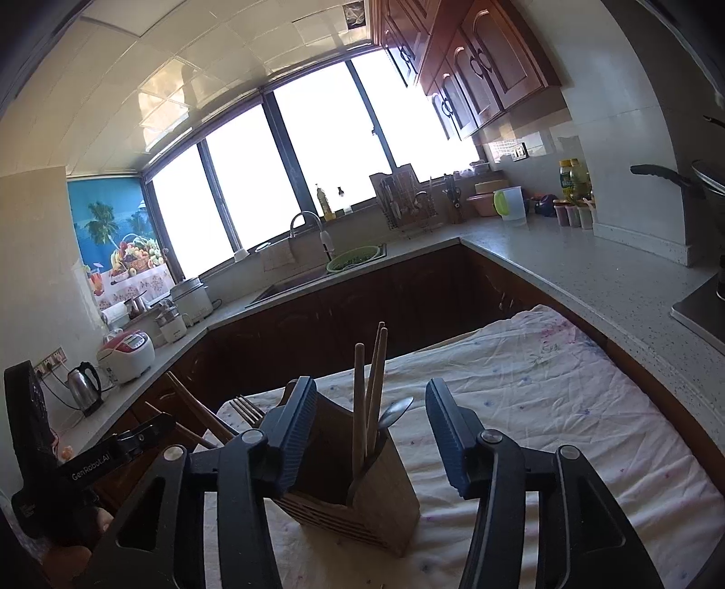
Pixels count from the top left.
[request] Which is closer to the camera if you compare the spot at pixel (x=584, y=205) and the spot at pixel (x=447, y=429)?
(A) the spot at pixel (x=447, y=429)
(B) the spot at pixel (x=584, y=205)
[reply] (A)
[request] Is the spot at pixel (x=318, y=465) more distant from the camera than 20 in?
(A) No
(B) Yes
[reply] (A)
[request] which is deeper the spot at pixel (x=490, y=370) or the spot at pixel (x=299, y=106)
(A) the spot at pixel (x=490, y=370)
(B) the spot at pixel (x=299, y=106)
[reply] (B)
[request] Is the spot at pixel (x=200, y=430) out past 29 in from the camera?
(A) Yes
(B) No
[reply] (A)
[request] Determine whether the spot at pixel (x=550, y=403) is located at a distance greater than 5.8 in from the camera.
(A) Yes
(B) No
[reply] (A)
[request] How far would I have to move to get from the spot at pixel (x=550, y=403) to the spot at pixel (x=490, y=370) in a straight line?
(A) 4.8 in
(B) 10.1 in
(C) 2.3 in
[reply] (A)
